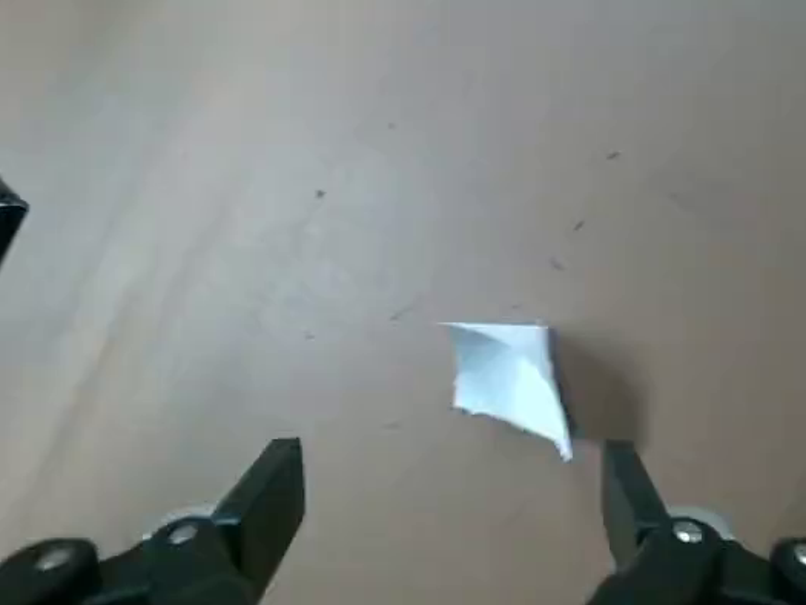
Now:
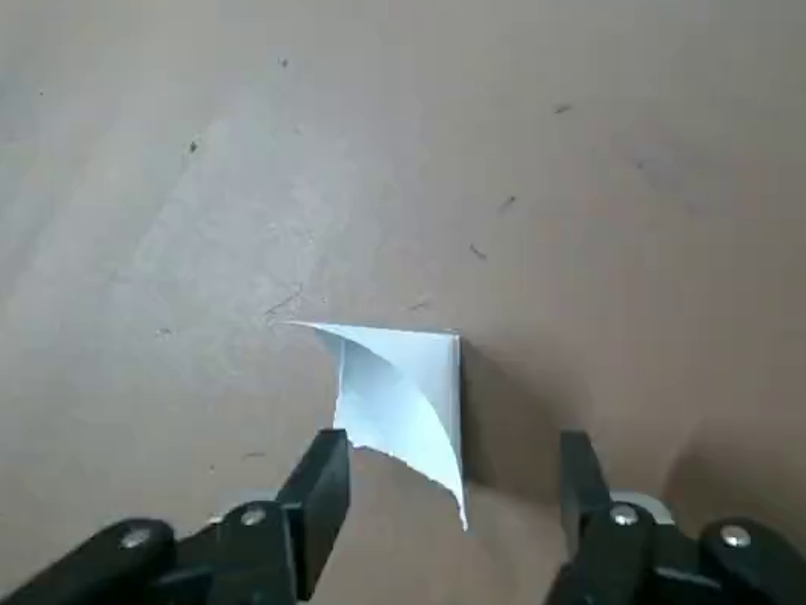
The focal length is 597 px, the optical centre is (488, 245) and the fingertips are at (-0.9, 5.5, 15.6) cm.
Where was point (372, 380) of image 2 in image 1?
[485, 361]
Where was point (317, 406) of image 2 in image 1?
[439, 384]
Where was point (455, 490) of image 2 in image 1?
[557, 438]
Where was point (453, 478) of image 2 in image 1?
[556, 429]
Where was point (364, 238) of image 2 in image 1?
[466, 258]
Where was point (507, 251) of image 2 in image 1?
[579, 262]
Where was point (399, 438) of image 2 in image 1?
[509, 404]
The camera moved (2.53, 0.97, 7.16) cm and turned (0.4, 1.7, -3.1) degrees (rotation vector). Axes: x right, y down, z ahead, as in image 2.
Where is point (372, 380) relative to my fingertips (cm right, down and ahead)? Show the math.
Same point in image 1: (485, 361)
Lens distortion: small
With the camera's turn undone = (485, 361) rotated by (-0.4, -1.7, 3.1) degrees = (461, 365)
Shift in x = 461 - 372 = 89 px
Pixels from centre = 461 - 488 = -27 px
Depth = (focal length * move right - pixels from centre * move ahead) / shift = (597 * 2.53 - (-27) * 7.16) / 89 = (1510.41 - (-193.32)) / 89 = 1703.73 / 89 = 19.1 cm
Right of the camera = (x - centre x) * depth / focal length = (372 - 488) * 19.1 / 597 = -3.7 cm
Down from the camera = (y - centre y) * depth / focal length = (380 - 245) * 19.1 / 597 = 4.3 cm
Offset = (right, down, depth) - fingertips = (-3.7, 4.3, 19.1) - (-0.9, 5.5, 15.6) = (-2.8, -1.2, 3.5) cm
Would the fingertips close on that exact spot? no
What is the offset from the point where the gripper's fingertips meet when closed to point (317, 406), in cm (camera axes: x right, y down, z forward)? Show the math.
Same point in image 1: (439, 384)
Lens distortion: small
With the camera's turn undone = (439, 384) rotated by (-0.4, -1.7, 3.1) degrees = (413, 385)
Shift in x = 413 - 317 = 96 px
Pixels from centre = 413 - 488 = -75 px
Depth = (focal length * move right - pixels from centre * move ahead) / shift = (597 * 2.53 - (-75) * 7.16) / 96 = (1510.41 - (-537)) / 96 = 2047.41 / 96 = 21.3 cm
Right of the camera = (x - centre x) * depth / focal length = (317 - 488) * 21.3 / 597 = -6.1 cm
Down from the camera = (y - centre y) * depth / focal length = (406 - 245) * 21.3 / 597 = 5.7 cm
Offset = (right, down, depth) - fingertips = (-6.1, 5.7, 21.3) - (-0.9, 5.5, 15.6) = (-5.2, 0.2, 5.7) cm
Would the fingertips close on that exact spot? no
